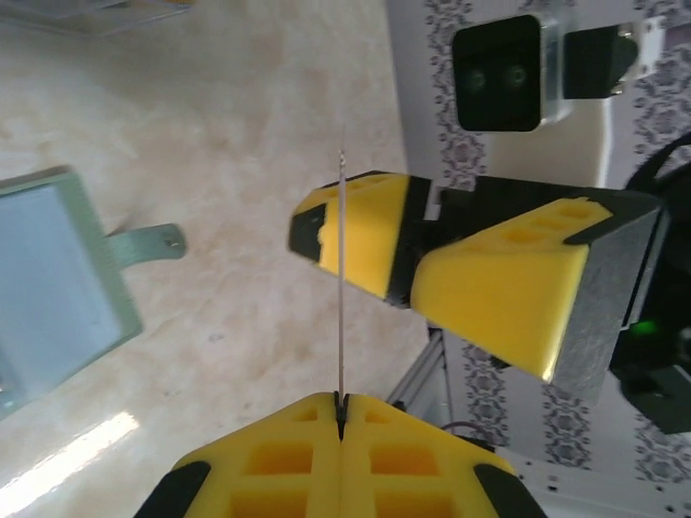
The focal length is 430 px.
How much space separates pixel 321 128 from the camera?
1.515 ft

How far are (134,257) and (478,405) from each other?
70.6cm

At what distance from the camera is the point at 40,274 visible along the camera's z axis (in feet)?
0.72

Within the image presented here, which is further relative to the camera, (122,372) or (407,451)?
(122,372)

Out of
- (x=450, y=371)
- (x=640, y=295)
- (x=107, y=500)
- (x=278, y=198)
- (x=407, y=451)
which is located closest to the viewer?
(x=407, y=451)

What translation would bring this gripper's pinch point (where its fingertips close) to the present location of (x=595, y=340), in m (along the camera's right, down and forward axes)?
(0.069, -0.013, 0.020)

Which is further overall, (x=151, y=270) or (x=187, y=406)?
(x=187, y=406)

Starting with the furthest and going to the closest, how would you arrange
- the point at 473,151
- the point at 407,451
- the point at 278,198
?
the point at 473,151
the point at 278,198
the point at 407,451

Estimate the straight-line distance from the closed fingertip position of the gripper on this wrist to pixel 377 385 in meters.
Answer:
0.49

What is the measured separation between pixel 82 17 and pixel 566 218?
0.28 m

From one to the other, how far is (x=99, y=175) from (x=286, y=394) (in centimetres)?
24.9

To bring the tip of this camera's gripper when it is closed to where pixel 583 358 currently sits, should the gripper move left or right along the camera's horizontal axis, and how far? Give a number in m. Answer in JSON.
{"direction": "right", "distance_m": 0.065}

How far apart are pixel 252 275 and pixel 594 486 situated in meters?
0.38

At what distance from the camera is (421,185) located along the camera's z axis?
7.50 inches

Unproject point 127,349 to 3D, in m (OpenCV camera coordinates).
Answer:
(-0.132, 0.054, 0.265)

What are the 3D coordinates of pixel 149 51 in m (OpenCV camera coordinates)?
(-0.127, -0.143, 0.284)

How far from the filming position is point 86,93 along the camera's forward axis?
0.812 feet

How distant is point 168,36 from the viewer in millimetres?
297

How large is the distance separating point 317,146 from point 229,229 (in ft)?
0.53

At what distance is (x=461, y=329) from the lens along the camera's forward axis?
0.351 feet

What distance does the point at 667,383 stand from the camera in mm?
215

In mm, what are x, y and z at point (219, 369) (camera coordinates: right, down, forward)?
(-92, 83, 330)

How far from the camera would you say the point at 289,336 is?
406 mm

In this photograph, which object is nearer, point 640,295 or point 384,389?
point 640,295

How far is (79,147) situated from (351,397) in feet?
0.78

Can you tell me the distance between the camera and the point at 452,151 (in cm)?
68.1

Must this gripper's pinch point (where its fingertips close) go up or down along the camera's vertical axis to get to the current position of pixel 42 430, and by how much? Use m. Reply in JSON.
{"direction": "down", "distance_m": 0.055}
